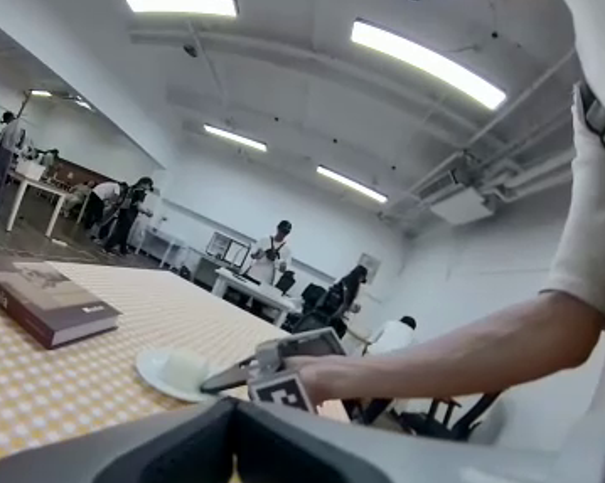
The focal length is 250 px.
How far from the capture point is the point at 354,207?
5501mm

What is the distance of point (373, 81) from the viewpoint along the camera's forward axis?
2909 mm

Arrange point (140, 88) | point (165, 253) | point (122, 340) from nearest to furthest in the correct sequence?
point (122, 340)
point (140, 88)
point (165, 253)

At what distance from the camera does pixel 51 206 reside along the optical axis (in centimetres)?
391.8

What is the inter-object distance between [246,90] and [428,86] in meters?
2.576

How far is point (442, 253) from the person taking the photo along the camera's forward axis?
4325 mm

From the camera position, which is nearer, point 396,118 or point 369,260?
point 396,118

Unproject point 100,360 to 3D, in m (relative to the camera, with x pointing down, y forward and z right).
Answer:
(0.160, 0.245, -0.265)

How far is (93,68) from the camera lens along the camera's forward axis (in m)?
2.448

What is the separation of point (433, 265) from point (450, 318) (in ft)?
4.230

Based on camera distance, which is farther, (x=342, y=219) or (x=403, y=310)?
(x=342, y=219)

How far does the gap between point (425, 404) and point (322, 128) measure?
4128 mm

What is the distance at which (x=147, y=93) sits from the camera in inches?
146.25

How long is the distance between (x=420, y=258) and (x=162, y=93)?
577.6 centimetres

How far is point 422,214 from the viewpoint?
4.985 metres

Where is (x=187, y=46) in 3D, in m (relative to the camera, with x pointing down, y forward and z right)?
(-2.222, 2.323, -1.096)

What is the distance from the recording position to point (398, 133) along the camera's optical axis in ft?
11.717

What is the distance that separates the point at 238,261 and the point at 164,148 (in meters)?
2.968

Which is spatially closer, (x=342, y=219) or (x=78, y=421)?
(x=78, y=421)

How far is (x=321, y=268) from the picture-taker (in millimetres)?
5270

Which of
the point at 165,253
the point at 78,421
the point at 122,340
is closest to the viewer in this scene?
the point at 78,421

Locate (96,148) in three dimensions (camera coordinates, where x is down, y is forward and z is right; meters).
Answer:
(-2.258, 4.346, -4.330)

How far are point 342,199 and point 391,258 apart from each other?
5.144 ft
